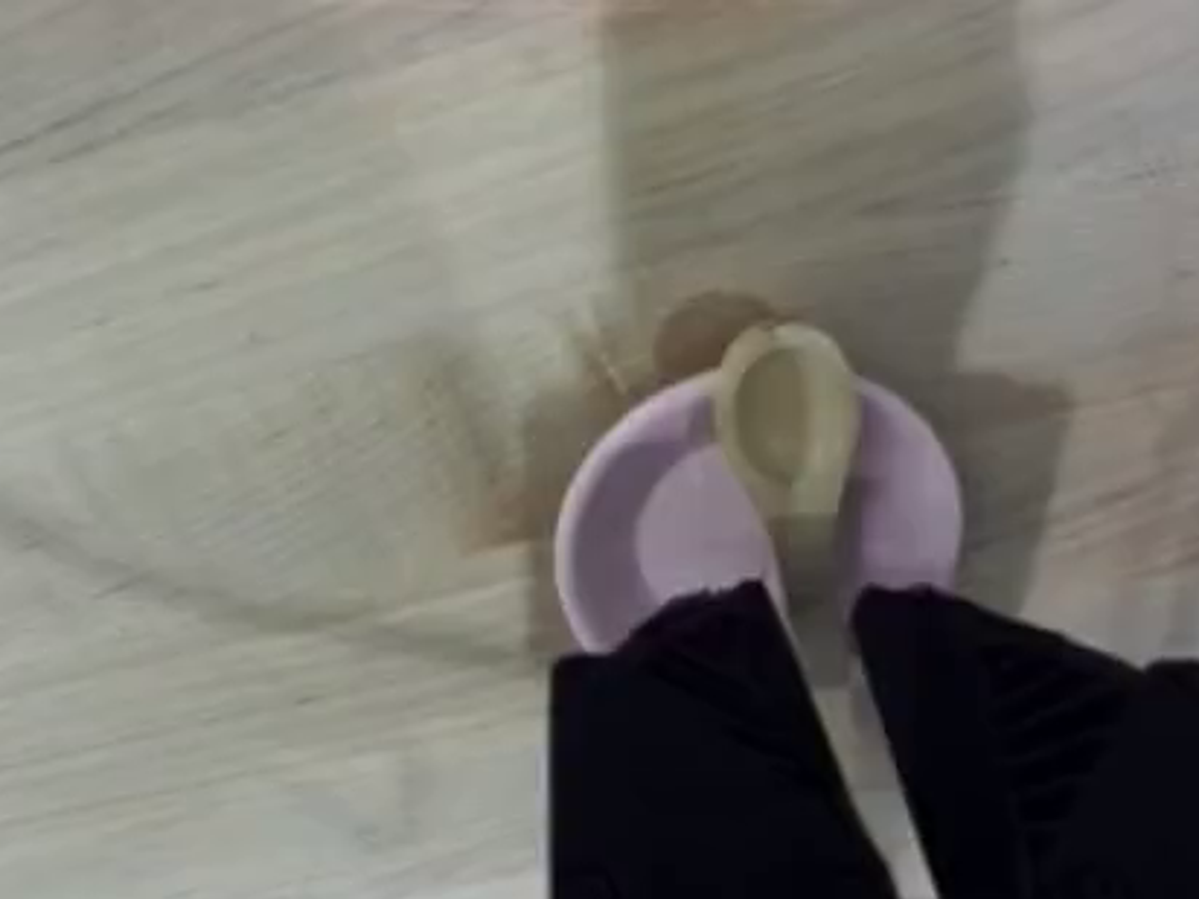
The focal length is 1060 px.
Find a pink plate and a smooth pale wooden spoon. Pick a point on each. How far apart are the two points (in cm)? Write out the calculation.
Pink plate: at (662, 536), depth: about 20.9 cm
Smooth pale wooden spoon: at (787, 394), depth: about 20.0 cm
Difference in the image plane: about 3.5 cm
Depth difference = 20.9 - 20.0 = 0.9 cm
Straight-line distance = sqrt(difference in the image plane^2 + depth difference^2) = sqrt(3.5^2 + 0.9^2) = 3.6 cm
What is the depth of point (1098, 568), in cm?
22.4
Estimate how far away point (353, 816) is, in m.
0.248
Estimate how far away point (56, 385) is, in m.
0.194
